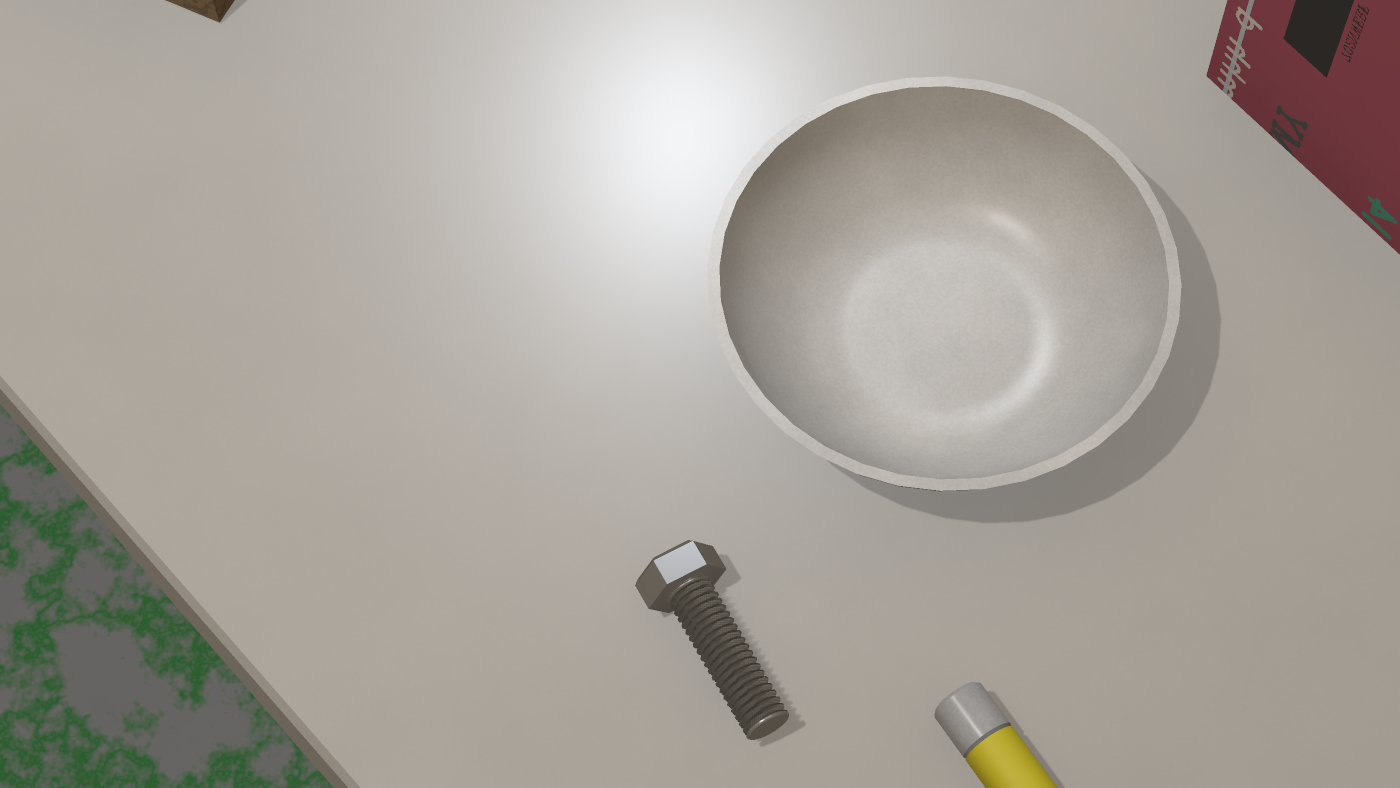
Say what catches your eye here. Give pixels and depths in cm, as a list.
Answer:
- bowl (944, 283): 69.0 cm

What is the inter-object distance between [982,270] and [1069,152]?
3.8 cm

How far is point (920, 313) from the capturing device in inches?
27.02

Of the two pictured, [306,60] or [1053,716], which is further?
[306,60]

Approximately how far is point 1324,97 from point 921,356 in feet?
0.401

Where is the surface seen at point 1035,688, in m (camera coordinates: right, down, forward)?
(0.081, 0.071, 0.645)

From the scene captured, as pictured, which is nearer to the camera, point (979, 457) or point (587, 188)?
point (979, 457)

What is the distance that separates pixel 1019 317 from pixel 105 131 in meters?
0.251

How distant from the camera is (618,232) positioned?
703mm

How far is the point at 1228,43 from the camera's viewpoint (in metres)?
0.702

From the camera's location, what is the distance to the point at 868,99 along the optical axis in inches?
26.96

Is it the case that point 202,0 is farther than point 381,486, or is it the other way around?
point 202,0

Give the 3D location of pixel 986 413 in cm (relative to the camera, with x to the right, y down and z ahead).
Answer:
(7.2, 0.5, 67.3)

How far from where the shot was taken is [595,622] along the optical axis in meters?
0.654

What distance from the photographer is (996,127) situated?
0.690m

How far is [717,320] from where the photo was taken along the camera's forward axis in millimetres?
656

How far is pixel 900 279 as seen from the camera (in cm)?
69.1

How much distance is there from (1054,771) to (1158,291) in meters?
0.122
